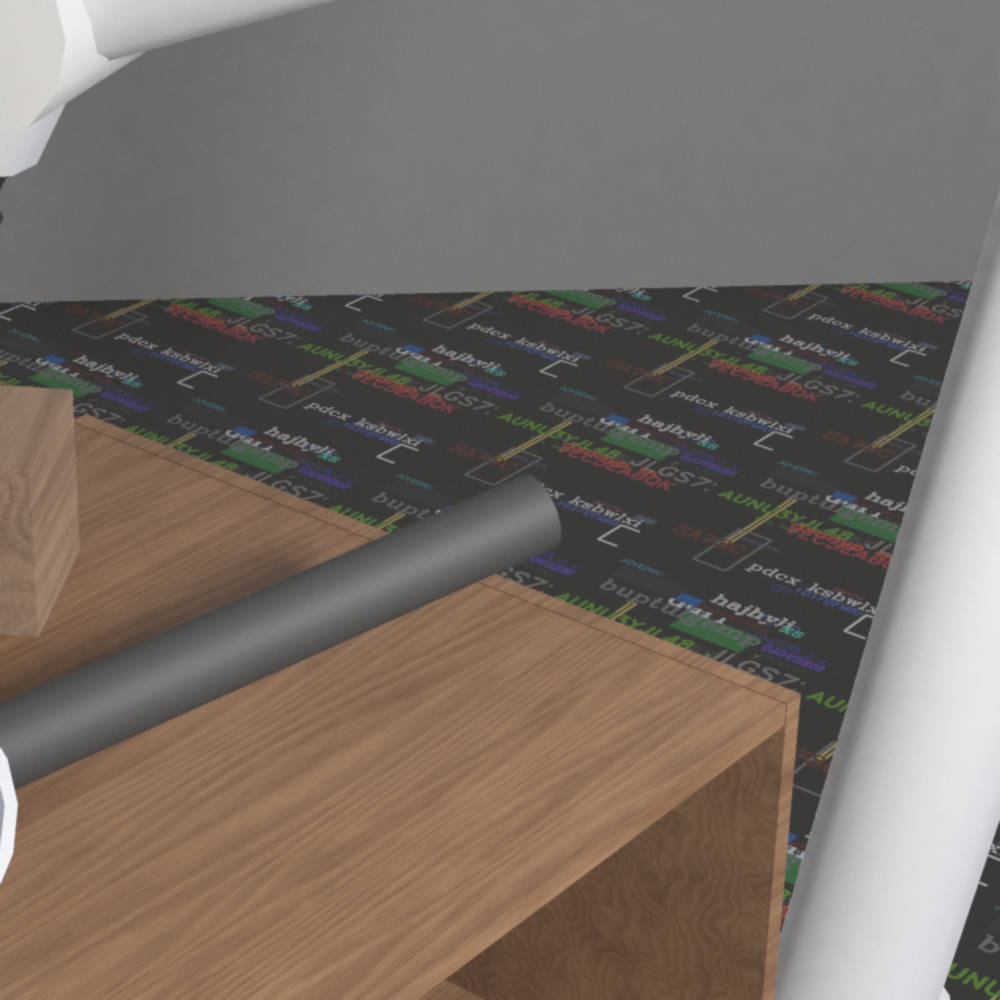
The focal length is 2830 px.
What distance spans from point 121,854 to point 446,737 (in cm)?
10.5

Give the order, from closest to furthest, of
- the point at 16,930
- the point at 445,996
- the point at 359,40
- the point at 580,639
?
the point at 16,930, the point at 580,639, the point at 445,996, the point at 359,40

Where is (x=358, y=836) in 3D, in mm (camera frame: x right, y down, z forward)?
(-38, 90, 757)

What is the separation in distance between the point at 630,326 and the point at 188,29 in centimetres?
335.5

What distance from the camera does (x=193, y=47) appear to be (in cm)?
430.8

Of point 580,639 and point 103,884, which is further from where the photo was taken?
point 580,639

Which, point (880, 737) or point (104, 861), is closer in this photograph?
point (104, 861)

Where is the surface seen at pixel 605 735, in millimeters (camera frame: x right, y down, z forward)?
(30, 67, 806)

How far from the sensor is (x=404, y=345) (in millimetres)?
4352

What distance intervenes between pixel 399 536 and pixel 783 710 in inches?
5.28

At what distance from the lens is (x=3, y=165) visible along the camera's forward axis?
1.164 m

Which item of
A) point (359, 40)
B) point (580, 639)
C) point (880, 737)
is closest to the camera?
point (580, 639)

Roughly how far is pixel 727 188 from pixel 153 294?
0.928 m

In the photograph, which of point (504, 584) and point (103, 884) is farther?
point (504, 584)

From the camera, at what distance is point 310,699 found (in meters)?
0.819

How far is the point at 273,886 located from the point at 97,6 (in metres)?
0.472

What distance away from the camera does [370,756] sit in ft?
2.600

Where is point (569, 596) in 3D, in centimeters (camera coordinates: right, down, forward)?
(9.0, 12.5, 365.5)

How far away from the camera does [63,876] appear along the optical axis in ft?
2.417

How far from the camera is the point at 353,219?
446.6 centimetres

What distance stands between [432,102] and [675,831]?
141.74 inches

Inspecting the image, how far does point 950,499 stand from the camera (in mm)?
1087

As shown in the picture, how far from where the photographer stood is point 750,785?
0.843m
